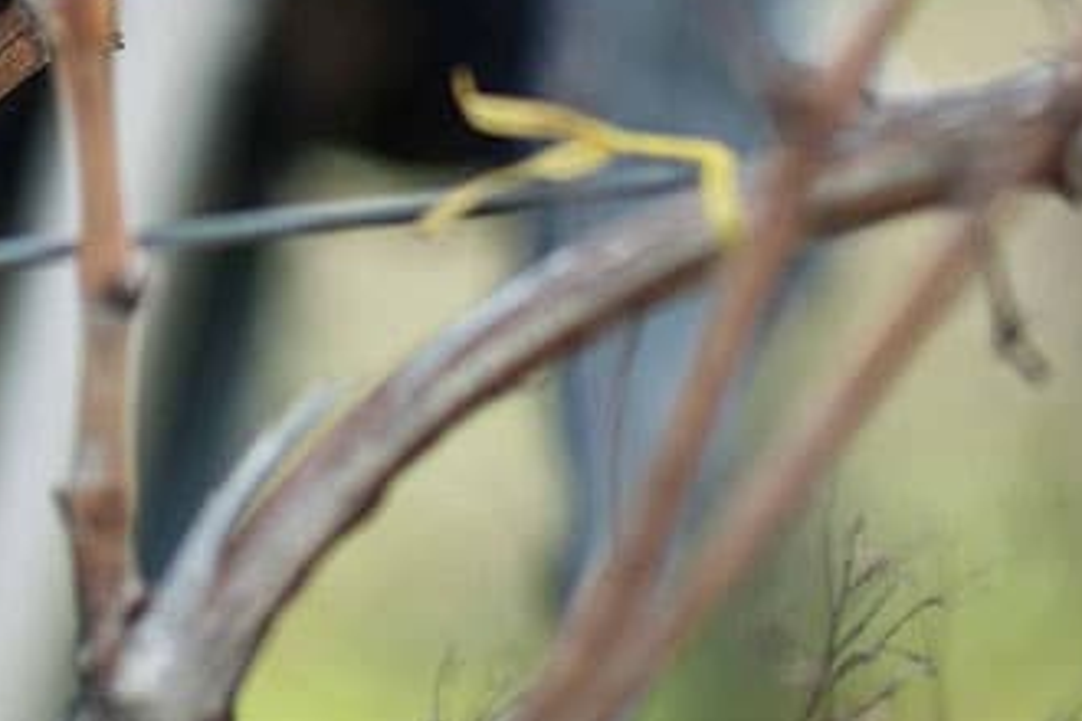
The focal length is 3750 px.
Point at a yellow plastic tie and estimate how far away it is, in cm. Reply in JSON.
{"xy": [581, 155], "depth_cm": 45.9}
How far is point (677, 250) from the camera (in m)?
0.456
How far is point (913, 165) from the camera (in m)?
0.460
